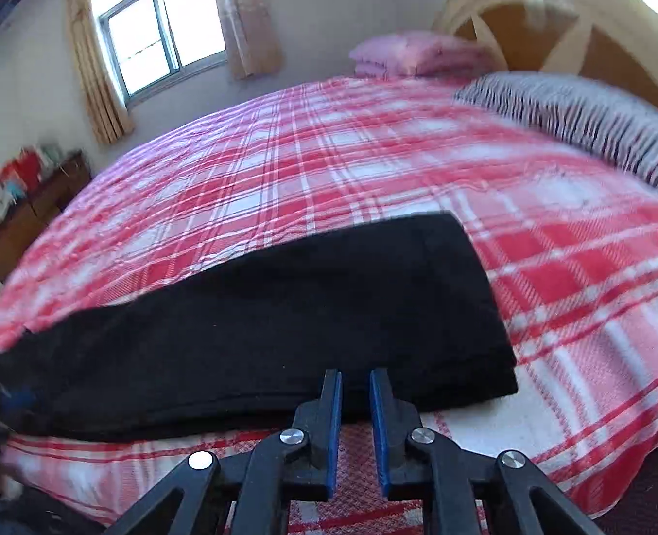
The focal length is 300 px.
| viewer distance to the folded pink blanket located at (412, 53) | 0.849 meters |
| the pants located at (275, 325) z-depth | 0.157 meters |
